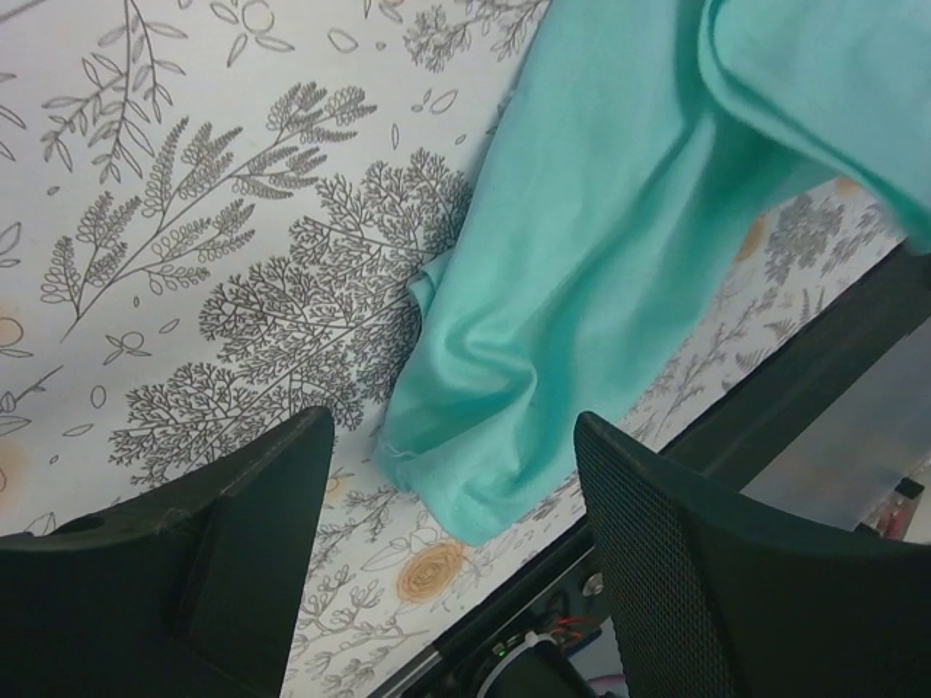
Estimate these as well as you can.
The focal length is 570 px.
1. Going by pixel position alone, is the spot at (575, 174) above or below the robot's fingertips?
In the image, the spot at (575, 174) is above the robot's fingertips.
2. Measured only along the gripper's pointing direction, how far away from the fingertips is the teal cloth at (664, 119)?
Approximately 13.7cm.
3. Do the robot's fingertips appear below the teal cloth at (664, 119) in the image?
Yes.
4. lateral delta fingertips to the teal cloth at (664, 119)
Around 8.5cm right.
